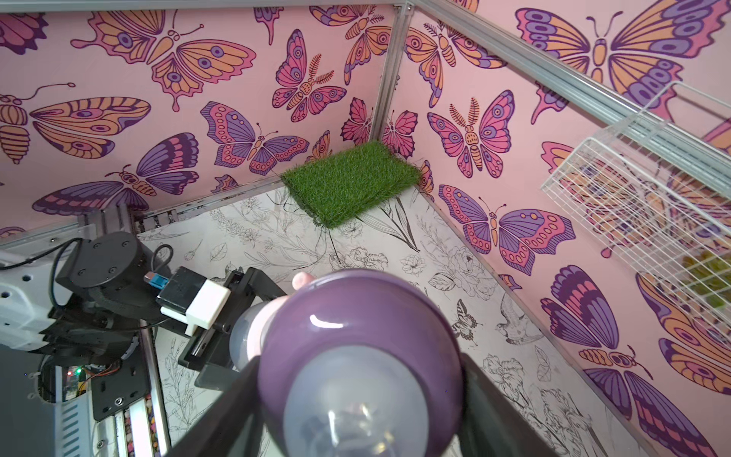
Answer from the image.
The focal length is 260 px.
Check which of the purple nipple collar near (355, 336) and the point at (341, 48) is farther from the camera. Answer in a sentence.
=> Of the purple nipple collar near (355, 336) and the point at (341, 48), the one sitting further away is the point at (341, 48).
